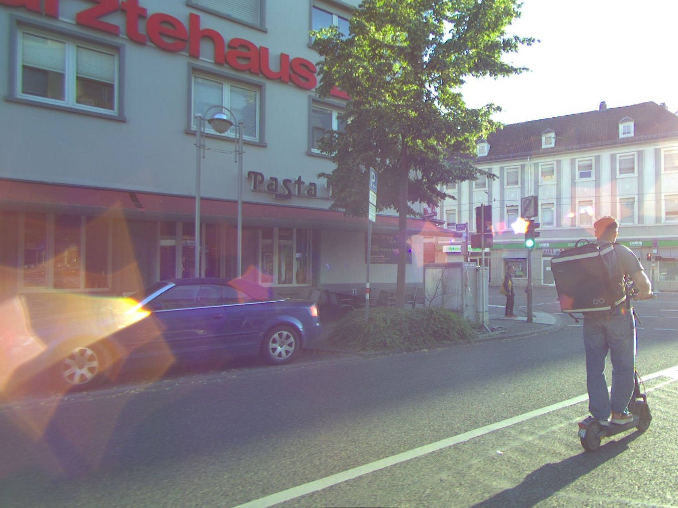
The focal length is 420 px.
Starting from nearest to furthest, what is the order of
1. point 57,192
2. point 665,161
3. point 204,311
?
point 204,311 < point 57,192 < point 665,161

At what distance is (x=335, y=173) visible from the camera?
10036 millimetres

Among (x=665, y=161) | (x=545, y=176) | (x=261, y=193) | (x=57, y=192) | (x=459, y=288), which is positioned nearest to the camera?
(x=57, y=192)

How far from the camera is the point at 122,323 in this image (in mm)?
5641

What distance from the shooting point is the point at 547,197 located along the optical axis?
3510 centimetres

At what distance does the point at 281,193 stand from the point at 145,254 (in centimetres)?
375

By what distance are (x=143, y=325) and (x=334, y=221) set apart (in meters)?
5.67

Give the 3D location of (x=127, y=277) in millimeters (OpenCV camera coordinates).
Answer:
(-4803, 510, 9829)

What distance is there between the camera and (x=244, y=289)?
22.2 ft

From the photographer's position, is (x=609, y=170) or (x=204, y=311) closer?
(x=204, y=311)

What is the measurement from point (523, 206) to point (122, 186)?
10889 millimetres

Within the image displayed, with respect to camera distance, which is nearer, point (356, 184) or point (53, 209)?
point (53, 209)

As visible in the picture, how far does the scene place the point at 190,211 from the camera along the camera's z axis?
342 inches

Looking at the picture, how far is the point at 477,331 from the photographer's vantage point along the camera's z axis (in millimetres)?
9353

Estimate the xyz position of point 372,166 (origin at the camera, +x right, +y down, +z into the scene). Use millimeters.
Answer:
(814, -2014, 10008)

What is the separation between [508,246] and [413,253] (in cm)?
2546

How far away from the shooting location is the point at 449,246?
3917cm

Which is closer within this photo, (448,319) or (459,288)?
(448,319)

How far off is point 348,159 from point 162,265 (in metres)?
10.4

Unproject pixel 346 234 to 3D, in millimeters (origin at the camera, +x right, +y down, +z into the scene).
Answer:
(252, -587, 13021)

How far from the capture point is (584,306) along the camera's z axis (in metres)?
3.02

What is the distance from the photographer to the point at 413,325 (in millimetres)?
8417

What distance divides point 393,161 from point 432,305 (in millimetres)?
3568
